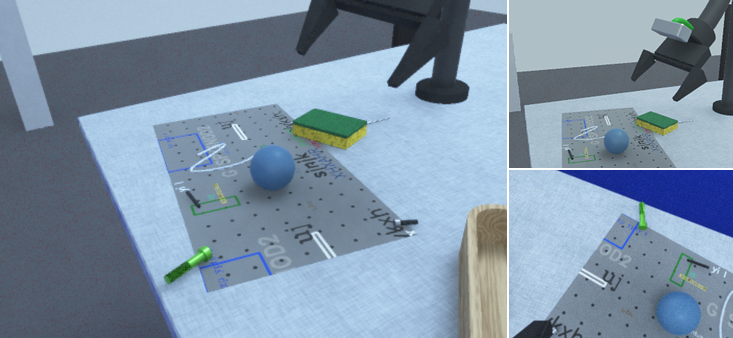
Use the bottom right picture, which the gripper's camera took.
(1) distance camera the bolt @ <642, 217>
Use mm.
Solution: approximately 317 mm
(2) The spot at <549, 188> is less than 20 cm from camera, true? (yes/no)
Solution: no
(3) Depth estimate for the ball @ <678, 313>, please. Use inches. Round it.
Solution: approximately 8 in
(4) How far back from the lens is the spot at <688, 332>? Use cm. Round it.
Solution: approximately 21 cm
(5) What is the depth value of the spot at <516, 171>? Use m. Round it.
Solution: approximately 0.34 m
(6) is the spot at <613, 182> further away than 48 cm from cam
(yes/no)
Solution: yes
